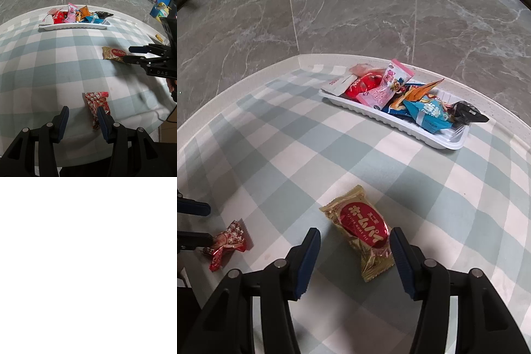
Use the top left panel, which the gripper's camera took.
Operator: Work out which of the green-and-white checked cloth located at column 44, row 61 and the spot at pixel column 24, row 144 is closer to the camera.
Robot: For the green-and-white checked cloth located at column 44, row 61 versus the spot at pixel column 24, row 144, closer to the camera is the spot at pixel column 24, row 144.
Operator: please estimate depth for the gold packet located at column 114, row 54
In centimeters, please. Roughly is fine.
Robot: The depth of the gold packet located at column 114, row 54 is 22 centimeters.
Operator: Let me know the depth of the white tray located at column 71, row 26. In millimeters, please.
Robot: The white tray located at column 71, row 26 appears at a camera distance of 249 millimeters.
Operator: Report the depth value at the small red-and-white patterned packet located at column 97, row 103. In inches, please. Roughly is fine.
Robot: The distance from the camera to the small red-and-white patterned packet located at column 97, row 103 is 6 inches.
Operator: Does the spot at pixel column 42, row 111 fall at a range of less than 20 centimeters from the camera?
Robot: Yep
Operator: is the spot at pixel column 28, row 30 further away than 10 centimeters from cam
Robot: Yep
